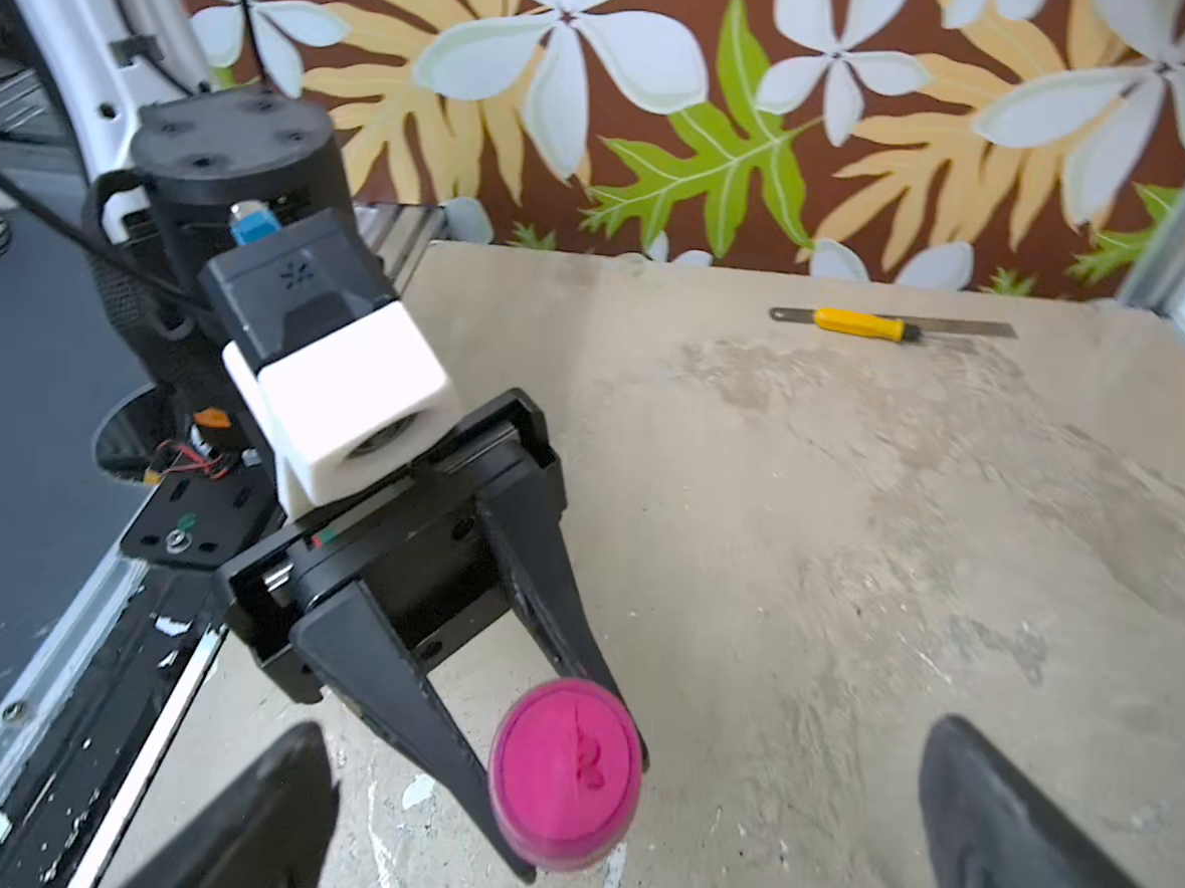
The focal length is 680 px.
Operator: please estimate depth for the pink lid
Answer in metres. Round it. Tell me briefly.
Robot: It's about 0.14 meters away.
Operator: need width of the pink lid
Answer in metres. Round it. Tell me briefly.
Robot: 0.03 meters or so.
